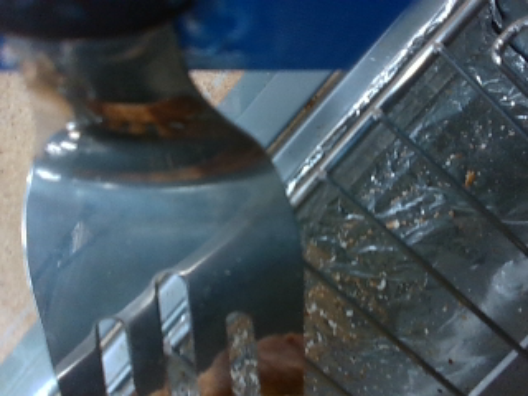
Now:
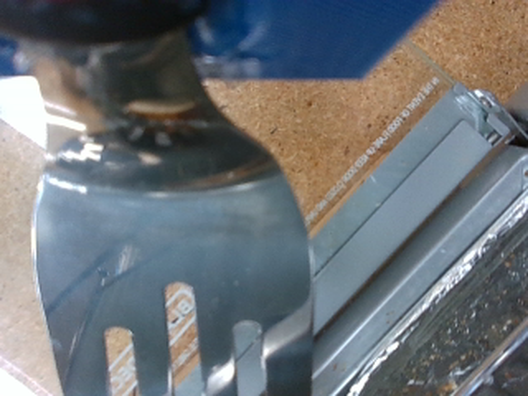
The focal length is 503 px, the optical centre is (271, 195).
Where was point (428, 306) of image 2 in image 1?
[354, 112]
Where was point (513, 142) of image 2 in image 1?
out of view
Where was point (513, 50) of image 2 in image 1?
out of view
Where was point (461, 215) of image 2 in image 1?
[391, 22]
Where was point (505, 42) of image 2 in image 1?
out of view
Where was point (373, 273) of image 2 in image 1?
[307, 94]
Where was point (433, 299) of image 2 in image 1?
[359, 105]
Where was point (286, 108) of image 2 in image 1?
out of view
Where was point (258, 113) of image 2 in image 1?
out of view
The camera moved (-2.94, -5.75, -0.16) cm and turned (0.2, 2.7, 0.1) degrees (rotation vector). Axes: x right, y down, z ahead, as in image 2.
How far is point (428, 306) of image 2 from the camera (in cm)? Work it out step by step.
Same point in image 1: (354, 112)
Lens distortion: small
Without the rotation = (354, 112) rotated by (-0.2, -2.7, -0.1) degrees = (330, 114)
Disparity in y = 114 - 306 = -192 px
Pixels from centre = 114 - 195 = -81 px
Depth = (focal length * move down - pixels from centre * move ahead) / disparity = (503 * (-5.75) - (-81) * (-0.16)) / (-192) = (-2892.25 - 12.96) / (-192) = -2905.21 / (-192) = 15.1 cm
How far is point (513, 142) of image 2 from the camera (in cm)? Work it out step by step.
Same point in image 1: out of view, so can't triangulate
Depth by eye ~ 15.9 cm
